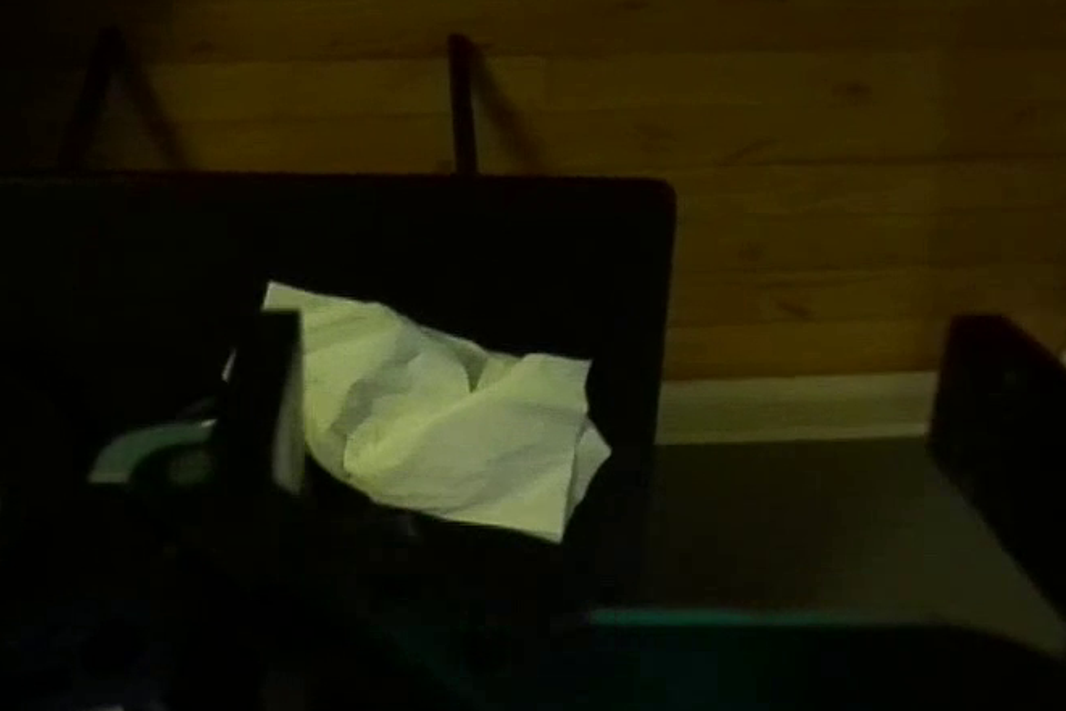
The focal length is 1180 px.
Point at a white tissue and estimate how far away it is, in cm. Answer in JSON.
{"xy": [450, 429], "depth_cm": 60.9}
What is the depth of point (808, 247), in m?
1.420
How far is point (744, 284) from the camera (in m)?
1.433
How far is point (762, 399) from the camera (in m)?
1.467
